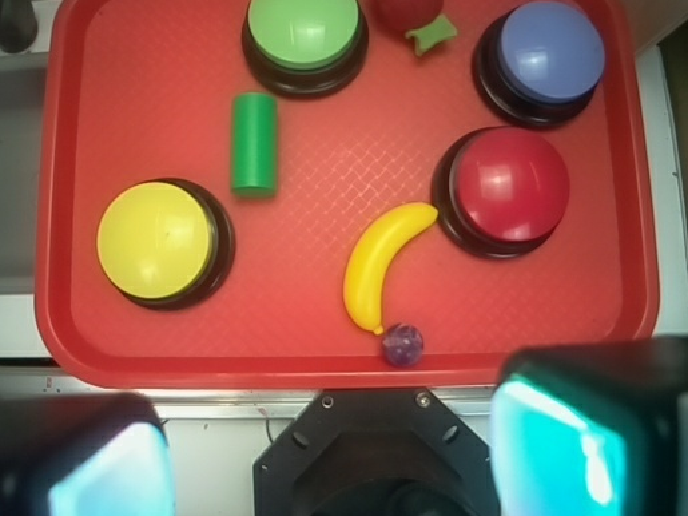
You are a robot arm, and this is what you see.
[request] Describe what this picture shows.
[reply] A red tray seen from above holds four round buttons in green, blue, red and yellow, along with a green cylinder, a toy banana, a small purple ball and a partly visible red toy with a green top, with parts of a gripper at the bottom edge.
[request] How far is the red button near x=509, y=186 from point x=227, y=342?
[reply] 20.4 cm
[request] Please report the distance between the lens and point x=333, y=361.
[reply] 28.6 cm
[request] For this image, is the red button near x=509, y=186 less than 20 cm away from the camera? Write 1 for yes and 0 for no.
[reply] 0
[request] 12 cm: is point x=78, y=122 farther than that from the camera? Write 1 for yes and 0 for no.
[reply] 1
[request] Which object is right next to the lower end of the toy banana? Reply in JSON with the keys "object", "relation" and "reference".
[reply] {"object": "small purple ball", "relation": "next to", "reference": "toy banana"}
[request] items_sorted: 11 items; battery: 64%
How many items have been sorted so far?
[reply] So far, 11 items have been sorted.
